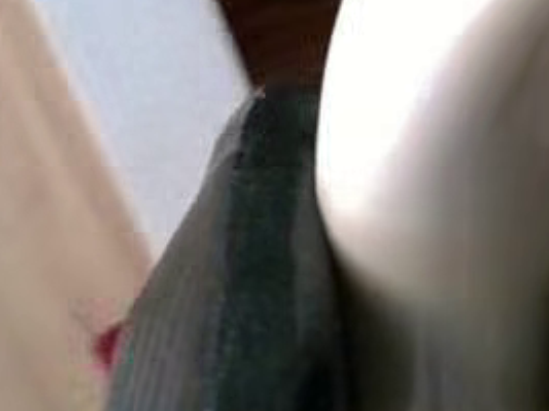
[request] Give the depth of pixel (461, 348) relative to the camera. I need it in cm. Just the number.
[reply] 6.5
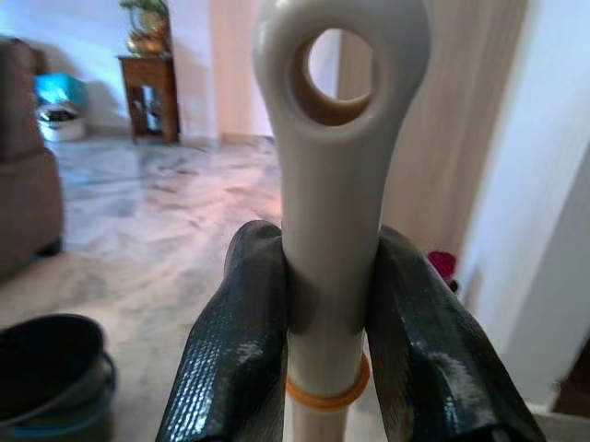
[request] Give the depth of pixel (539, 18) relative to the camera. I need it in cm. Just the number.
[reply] 82.4
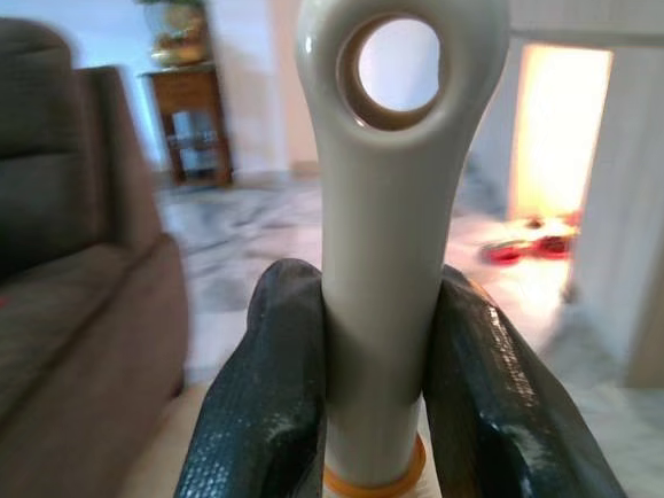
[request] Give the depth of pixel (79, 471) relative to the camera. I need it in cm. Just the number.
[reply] 78.2
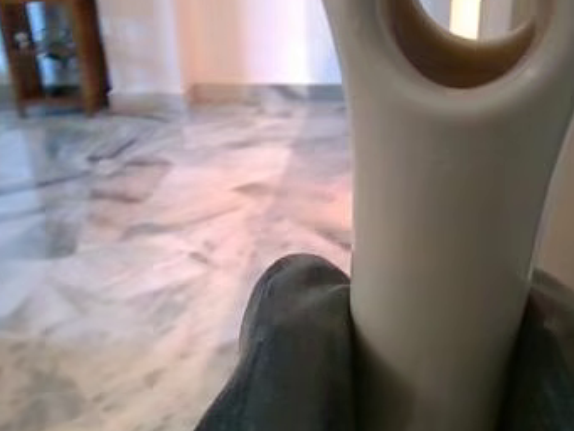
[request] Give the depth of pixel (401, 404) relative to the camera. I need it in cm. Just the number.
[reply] 7.8
